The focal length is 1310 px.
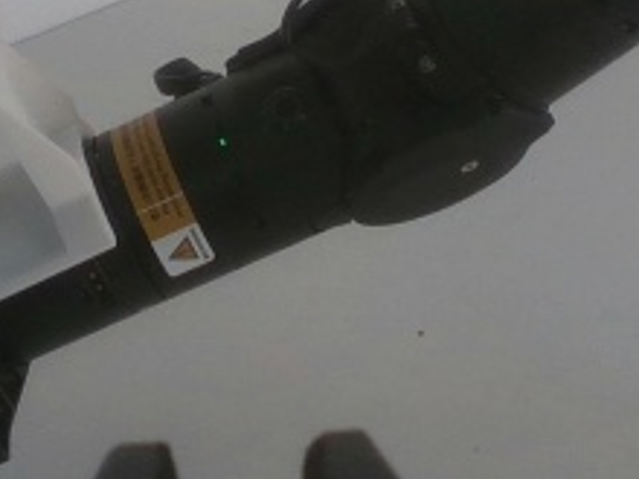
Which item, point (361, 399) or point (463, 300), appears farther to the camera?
point (463, 300)

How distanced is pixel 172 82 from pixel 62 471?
0.166 metres

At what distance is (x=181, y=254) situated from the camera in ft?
1.232

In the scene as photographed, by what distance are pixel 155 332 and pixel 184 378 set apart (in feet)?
0.109

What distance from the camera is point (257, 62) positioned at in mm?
397

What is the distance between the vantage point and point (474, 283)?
588 mm

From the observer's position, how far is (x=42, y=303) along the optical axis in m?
0.379

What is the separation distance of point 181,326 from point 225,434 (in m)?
0.068

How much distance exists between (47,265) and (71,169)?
2.9 cm

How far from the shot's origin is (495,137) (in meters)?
0.371

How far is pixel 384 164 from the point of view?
37.1cm

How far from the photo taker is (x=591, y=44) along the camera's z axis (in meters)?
0.353

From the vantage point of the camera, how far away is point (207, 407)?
52.2 centimetres

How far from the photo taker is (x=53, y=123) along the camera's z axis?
37.7 centimetres

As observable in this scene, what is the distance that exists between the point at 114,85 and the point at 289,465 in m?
0.318

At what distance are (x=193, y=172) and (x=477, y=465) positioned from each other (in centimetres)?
18.8

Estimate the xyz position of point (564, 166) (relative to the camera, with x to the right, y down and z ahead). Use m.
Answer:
(0.121, -0.036, 0.665)

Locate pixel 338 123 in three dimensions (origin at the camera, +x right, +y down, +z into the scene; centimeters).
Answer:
(0.5, -3.3, 37.0)

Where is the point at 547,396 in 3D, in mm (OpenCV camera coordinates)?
(89, 61, 529)
